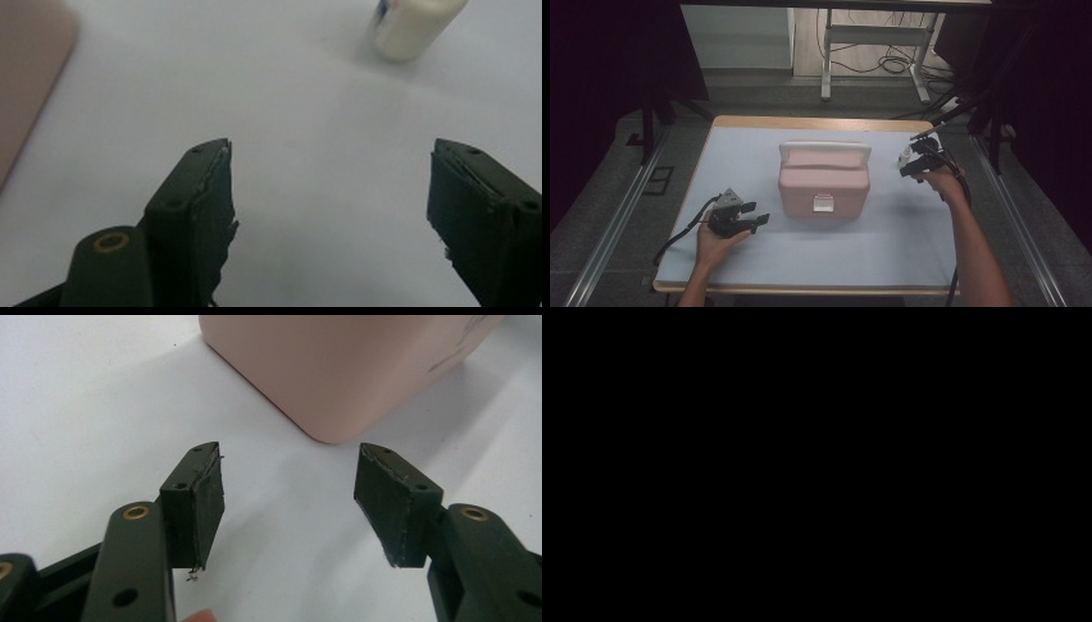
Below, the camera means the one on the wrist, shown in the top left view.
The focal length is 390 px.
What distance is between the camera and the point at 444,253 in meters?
0.175

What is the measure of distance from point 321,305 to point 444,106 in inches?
4.33

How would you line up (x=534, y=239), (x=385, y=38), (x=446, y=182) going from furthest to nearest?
1. (x=385, y=38)
2. (x=446, y=182)
3. (x=534, y=239)

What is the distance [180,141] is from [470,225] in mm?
140

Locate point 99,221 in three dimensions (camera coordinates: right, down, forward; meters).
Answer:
(-0.079, 0.031, 0.186)

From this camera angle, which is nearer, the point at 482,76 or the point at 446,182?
the point at 446,182

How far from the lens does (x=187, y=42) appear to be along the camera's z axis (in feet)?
0.637

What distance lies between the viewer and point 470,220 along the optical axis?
7.8 cm

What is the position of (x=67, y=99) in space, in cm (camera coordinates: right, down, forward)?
(-9.8, -2.6, 19.4)

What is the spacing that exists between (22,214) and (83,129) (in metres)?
0.047

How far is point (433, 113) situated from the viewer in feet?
0.600

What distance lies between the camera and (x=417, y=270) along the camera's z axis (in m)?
0.175

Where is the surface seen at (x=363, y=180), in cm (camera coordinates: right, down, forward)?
(4.4, 1.3, 18.1)

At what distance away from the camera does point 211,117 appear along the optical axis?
0.189 metres

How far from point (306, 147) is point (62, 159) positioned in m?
0.115

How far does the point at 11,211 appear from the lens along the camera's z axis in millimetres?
189

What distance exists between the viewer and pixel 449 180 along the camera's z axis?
0.282 ft

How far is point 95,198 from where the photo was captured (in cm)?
18.8

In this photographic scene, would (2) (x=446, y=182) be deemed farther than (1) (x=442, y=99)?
No

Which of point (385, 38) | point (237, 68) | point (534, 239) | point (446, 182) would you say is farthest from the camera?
point (237, 68)

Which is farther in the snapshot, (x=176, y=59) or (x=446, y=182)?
(x=176, y=59)

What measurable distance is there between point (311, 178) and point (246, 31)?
0.260ft

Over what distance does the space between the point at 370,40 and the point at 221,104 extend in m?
0.079
